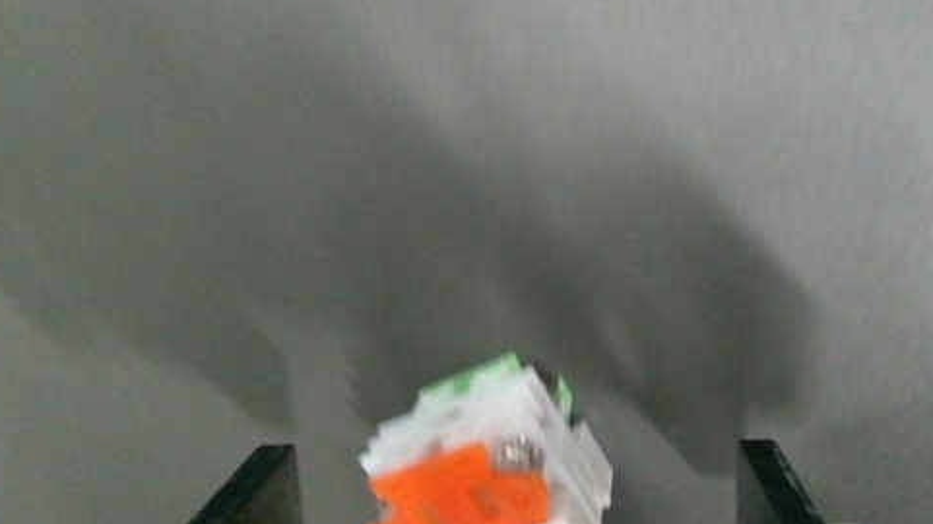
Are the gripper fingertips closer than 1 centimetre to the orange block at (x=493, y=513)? No
